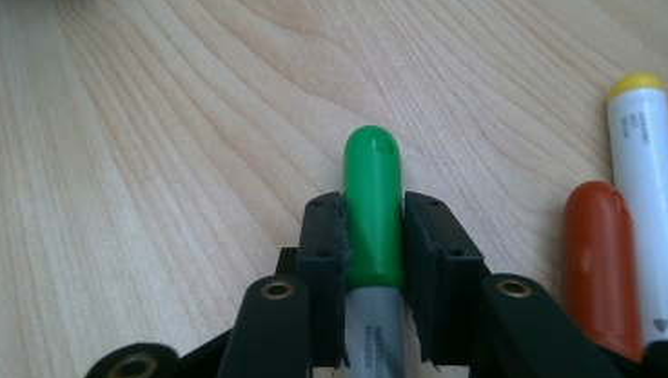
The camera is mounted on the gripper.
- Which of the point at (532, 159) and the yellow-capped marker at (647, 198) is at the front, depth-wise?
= yellow-capped marker at (647, 198)
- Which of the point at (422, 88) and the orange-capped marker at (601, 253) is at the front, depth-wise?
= orange-capped marker at (601, 253)
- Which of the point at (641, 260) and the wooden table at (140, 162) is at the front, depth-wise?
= point at (641, 260)
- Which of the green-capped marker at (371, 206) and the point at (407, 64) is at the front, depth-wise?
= green-capped marker at (371, 206)
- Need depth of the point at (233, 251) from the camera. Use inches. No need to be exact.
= 4
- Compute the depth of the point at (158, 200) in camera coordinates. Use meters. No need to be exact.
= 0.12
